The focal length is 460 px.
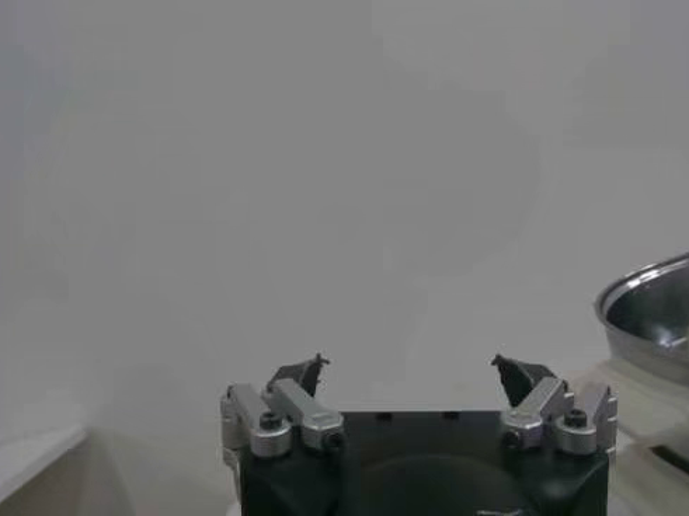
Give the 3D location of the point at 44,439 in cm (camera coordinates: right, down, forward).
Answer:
(-41.8, 25.4, 67.9)

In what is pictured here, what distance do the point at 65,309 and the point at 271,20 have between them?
476 mm

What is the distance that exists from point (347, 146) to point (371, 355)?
0.934 feet

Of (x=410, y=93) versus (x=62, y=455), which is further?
(x=62, y=455)

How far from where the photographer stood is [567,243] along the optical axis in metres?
0.596

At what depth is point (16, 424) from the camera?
69.9cm

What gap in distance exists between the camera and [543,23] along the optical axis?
1.816 feet

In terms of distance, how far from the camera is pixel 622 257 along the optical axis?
1.945 feet

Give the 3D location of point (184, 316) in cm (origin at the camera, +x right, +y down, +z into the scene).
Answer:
(-21.8, 8.0, 65.5)

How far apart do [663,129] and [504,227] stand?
0.240 metres

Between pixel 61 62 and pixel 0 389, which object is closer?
pixel 61 62

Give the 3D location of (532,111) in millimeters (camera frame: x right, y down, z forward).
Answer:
(242, -188, 573)

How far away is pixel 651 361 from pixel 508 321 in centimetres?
37.9

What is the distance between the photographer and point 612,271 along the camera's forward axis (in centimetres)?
59.8

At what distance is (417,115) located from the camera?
586 millimetres

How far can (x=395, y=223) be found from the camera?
0.611m

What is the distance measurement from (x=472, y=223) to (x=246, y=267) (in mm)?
309

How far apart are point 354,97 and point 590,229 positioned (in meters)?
0.357

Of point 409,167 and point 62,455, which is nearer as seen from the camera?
point 409,167

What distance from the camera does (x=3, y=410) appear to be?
0.697m

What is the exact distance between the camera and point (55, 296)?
0.664 meters
